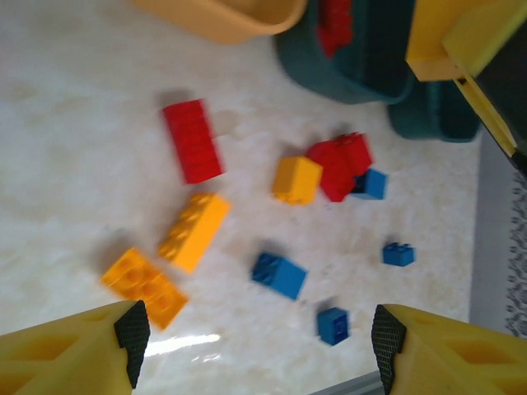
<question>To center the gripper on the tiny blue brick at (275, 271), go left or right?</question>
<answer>Right.</answer>
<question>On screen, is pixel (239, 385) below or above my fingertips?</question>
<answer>Below.</answer>
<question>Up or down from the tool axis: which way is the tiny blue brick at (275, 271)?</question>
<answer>Down.</answer>
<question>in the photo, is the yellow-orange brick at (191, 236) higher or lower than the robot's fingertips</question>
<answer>Higher.</answer>
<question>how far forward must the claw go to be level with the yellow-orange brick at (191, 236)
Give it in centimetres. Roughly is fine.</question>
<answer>Approximately 14 centimetres.</answer>
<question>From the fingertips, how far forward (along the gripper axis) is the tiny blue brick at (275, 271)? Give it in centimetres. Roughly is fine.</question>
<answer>Approximately 17 centimetres.</answer>
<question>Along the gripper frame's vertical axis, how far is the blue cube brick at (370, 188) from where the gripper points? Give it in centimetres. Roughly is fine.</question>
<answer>Down by 8 centimetres.</answer>
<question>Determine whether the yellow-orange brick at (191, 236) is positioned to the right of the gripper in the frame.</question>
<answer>No.</answer>
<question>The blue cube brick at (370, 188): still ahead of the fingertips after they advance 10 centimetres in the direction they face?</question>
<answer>Yes.</answer>
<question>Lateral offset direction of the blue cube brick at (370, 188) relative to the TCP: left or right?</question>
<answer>Right.</answer>
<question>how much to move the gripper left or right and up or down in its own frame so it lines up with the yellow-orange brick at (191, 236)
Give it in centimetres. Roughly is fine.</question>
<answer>Left by 5 centimetres, down by 6 centimetres.</answer>
